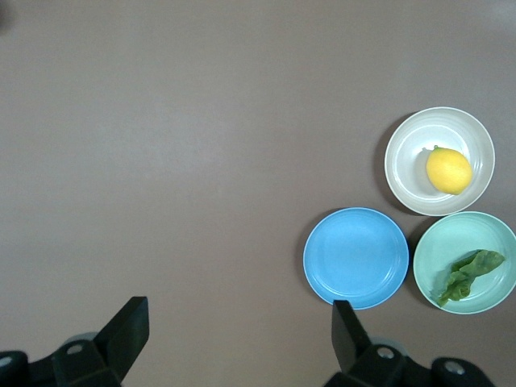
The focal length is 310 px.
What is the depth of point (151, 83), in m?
0.597
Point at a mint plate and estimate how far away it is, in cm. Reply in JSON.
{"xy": [493, 242], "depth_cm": 58.8}
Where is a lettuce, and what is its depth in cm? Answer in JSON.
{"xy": [468, 272], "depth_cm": 58.3}
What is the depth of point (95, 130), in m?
0.611
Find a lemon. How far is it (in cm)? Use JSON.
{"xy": [448, 170], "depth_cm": 52.9}
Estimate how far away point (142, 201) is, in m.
0.620
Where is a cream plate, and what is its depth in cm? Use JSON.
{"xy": [403, 173], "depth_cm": 58.4}
